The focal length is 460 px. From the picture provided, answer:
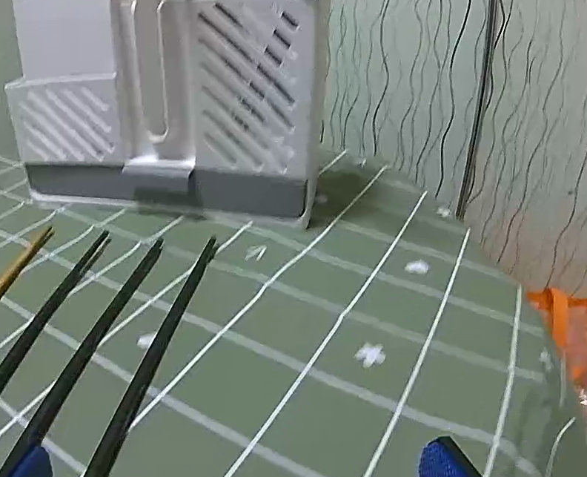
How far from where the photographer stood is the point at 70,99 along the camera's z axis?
293 millimetres

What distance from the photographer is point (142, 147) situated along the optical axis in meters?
0.315

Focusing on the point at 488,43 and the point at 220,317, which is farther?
the point at 488,43

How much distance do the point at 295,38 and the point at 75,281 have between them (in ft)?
0.646

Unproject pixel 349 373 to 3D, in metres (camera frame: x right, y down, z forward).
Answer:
(0.027, 0.063, 0.209)

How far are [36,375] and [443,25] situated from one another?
66.8 centimetres

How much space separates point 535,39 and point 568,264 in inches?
14.03

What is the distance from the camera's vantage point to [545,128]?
59.5cm

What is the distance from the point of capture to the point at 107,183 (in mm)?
328

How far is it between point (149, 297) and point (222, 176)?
4.15 inches

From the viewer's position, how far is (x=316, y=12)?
24.6 centimetres

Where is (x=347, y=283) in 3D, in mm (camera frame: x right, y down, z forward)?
(33, 26, 273)

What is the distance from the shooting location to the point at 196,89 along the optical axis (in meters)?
0.281

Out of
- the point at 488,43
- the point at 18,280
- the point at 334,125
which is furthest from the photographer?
the point at 334,125

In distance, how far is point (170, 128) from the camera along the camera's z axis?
301mm

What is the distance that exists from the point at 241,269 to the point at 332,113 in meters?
0.532

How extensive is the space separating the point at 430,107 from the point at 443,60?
80mm

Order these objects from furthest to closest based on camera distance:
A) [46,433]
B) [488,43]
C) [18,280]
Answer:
[488,43] > [18,280] > [46,433]

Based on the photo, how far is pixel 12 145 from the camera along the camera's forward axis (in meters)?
0.863

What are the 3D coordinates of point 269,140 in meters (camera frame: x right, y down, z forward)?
(-0.014, -0.064, 0.294)

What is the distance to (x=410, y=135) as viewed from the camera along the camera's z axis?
707mm

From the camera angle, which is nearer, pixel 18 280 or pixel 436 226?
pixel 18 280

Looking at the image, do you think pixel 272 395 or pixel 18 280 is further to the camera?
pixel 18 280
